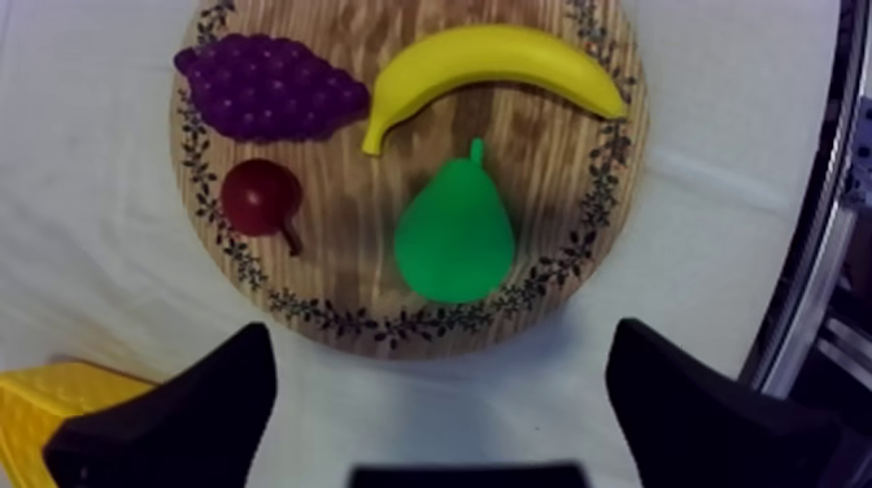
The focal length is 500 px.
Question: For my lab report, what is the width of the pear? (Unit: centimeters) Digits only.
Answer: 6.9

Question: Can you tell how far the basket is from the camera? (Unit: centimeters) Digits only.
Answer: 30.2

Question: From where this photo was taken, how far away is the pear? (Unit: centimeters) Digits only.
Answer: 28.3

